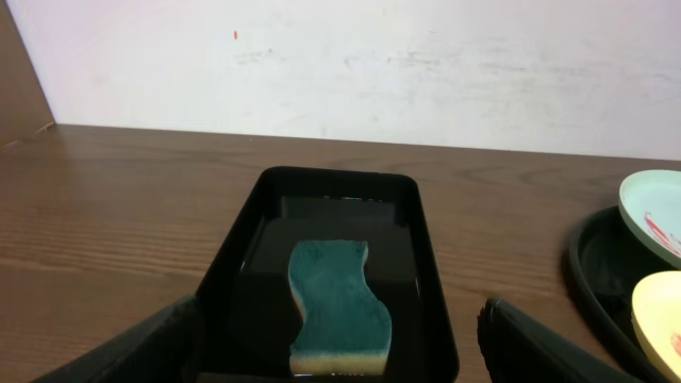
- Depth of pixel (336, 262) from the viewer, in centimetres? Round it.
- 30 centimetres
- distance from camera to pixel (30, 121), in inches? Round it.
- 23 inches
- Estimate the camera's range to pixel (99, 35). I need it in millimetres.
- 542 millimetres
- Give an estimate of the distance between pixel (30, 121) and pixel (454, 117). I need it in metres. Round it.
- 0.72 metres
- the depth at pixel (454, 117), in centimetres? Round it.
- 58 centimetres
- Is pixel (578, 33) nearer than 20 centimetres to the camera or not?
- No
